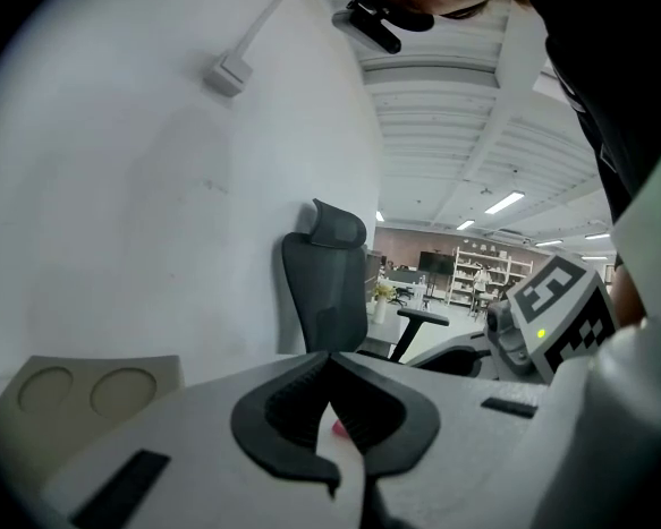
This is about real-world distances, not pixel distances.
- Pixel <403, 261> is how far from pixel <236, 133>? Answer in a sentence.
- My estimate is 613.3 centimeters.
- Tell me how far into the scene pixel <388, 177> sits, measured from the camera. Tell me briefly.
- 339.6 centimeters.
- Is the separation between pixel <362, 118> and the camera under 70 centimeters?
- No.
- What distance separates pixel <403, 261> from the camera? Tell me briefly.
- 577.2 centimeters.
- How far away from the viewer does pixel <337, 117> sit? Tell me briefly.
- Approximately 76.7 centimeters.
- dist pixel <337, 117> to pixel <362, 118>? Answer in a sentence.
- It comes to 64.6 centimeters.
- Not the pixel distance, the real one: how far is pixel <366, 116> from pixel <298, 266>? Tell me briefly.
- Looks like 165.1 centimeters.
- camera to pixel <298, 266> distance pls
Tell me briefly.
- Depth: 54.7 centimeters.
